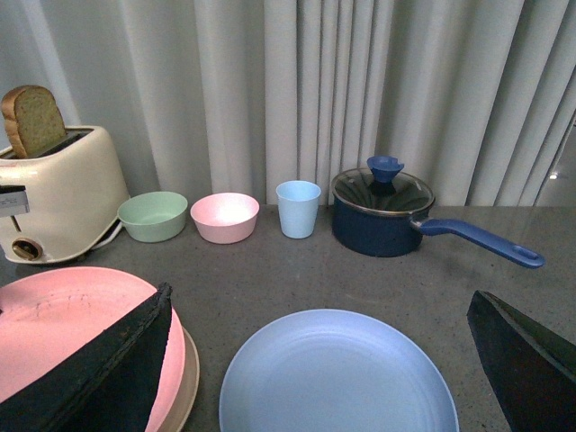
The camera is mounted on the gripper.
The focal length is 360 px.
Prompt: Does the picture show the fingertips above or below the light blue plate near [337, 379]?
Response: above

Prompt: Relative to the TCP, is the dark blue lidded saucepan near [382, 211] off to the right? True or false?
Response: true

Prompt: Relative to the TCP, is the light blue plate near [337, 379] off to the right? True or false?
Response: true

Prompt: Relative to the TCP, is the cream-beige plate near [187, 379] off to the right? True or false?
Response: false

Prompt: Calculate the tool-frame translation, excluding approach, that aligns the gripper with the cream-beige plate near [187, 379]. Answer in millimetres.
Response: left: 108 millimetres, down: 242 millimetres

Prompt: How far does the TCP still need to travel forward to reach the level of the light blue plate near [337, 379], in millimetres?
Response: 168 millimetres

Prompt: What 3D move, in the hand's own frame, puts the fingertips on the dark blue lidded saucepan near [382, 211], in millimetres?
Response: right: 130 millimetres, down: 184 millimetres, forward: 388 millimetres

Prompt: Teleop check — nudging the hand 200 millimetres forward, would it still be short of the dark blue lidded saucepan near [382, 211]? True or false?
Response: true

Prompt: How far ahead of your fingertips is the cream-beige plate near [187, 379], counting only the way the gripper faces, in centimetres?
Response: 14.9 centimetres

